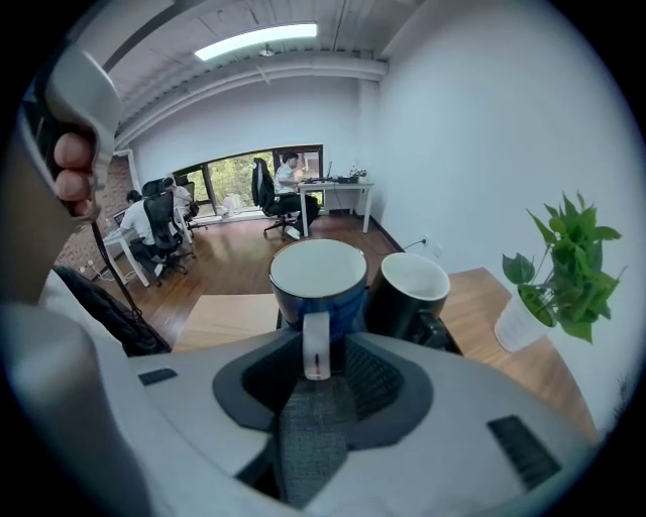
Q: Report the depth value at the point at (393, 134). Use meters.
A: 1.64
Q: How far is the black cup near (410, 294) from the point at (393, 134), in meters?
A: 2.43
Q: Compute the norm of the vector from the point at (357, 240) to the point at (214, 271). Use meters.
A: 2.13
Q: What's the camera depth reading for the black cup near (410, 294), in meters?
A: 0.12
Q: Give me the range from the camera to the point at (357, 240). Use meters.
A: 2.31
